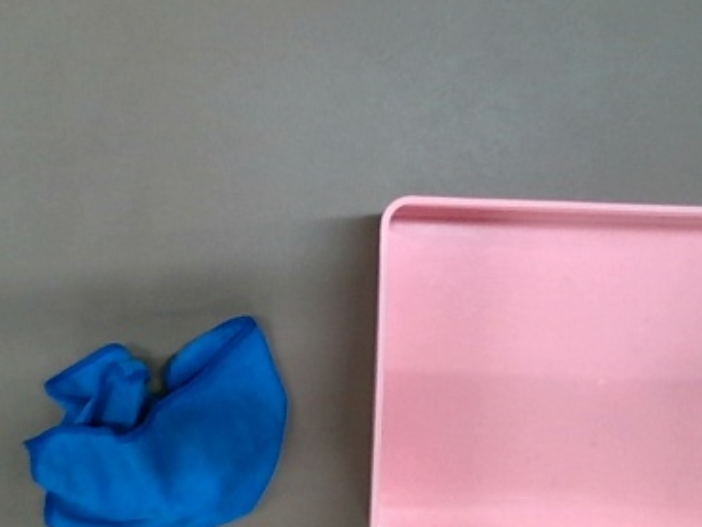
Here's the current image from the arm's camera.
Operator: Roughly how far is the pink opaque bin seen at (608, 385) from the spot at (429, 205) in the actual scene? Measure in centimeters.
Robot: 19.2 cm.
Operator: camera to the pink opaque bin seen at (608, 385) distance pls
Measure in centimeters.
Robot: 48.9 cm.
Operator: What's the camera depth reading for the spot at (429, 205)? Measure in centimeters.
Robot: 39.7 cm.
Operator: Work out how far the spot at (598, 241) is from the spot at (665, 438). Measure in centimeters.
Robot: 14.1 cm.
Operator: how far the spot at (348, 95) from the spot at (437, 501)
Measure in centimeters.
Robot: 27.4 cm.
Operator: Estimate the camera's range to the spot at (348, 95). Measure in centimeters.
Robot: 46.7 cm.
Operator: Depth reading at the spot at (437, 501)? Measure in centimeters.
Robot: 49.3 cm.
